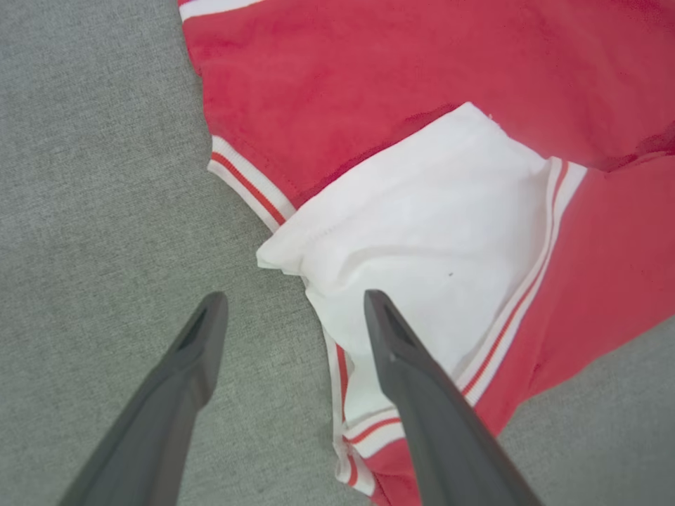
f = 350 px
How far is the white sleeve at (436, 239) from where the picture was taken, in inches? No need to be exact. The depth is 7 in.
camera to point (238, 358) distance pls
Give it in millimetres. Maybe 175 mm.
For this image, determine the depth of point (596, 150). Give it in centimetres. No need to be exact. About 21 cm.
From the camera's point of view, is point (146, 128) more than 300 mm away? no
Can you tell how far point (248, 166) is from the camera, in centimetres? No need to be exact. It's roughly 17 cm from the lens.
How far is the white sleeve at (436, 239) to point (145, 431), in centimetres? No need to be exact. About 15 cm apart.
